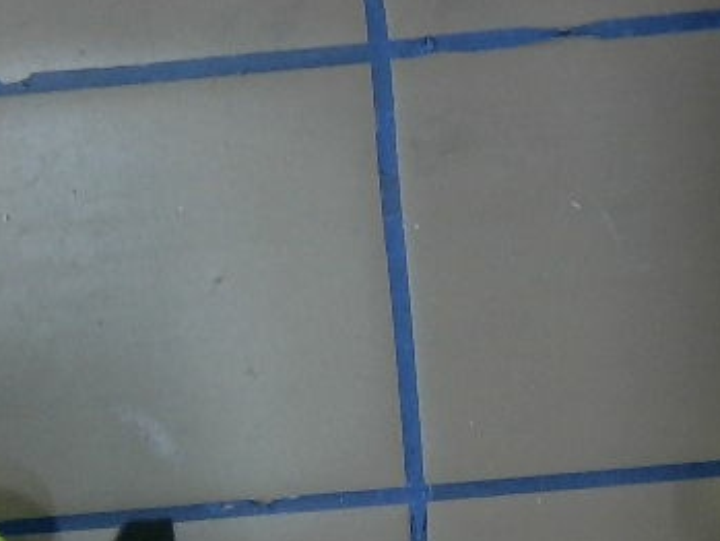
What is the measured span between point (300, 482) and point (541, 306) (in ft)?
0.533

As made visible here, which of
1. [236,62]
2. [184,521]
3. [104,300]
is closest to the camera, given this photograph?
[236,62]

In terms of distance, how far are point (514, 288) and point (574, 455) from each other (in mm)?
100

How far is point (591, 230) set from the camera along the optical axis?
489mm

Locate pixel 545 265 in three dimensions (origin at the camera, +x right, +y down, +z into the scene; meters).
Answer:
(0.097, -0.003, 0.495)

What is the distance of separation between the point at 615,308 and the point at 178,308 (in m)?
0.229

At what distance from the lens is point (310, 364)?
1.686 feet

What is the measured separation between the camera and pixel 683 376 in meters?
0.509

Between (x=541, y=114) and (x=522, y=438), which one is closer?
(x=541, y=114)

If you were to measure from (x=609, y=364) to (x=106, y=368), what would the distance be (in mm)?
267

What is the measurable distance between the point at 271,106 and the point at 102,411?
0.189 m

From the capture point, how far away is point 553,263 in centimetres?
49.4

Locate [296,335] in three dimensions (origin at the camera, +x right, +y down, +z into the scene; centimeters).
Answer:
(-3.4, 3.4, 51.0)

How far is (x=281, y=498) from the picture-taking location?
1.760ft

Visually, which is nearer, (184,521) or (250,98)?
(250,98)

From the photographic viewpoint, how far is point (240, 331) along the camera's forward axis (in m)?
0.510

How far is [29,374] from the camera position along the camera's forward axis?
52.1cm

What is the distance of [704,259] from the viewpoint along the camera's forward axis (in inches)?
19.32

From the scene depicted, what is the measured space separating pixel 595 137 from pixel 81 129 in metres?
0.260

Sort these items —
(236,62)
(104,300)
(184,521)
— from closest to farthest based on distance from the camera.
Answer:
(236,62)
(104,300)
(184,521)

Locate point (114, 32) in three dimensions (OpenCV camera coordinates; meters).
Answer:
(-0.122, -0.118, 0.469)

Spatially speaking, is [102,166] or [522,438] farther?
[522,438]

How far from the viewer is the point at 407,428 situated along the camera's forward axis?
1.714ft
